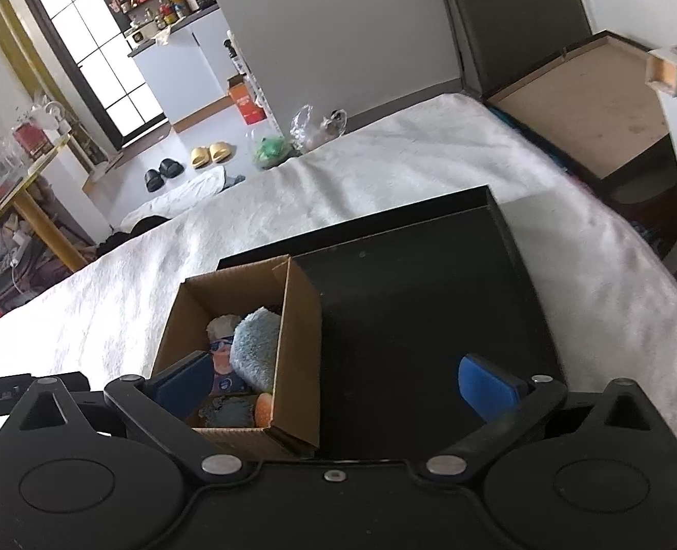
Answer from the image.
What depth does the camera see pixel (304, 18) at? In centimetres, please. Roughly is fine. Don't use digits.
=> one hundred twenty-one centimetres
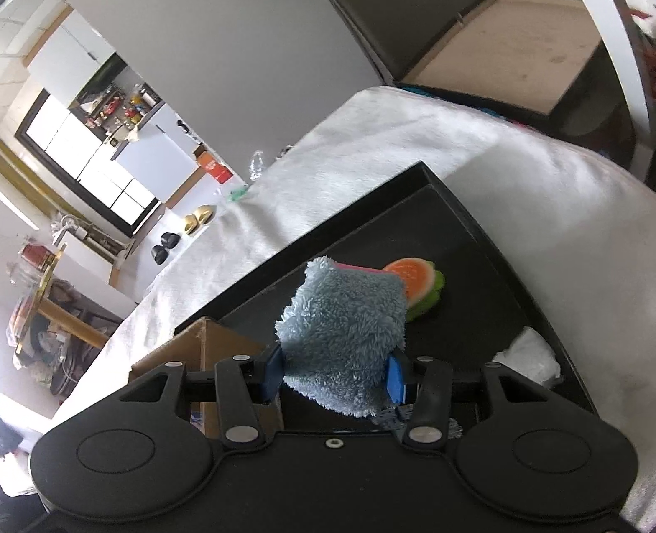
What depth does the camera see pixel (140, 215) at? In centimetres, please. Roughly is fine. Don't use digits.
=> two hundred seventy centimetres
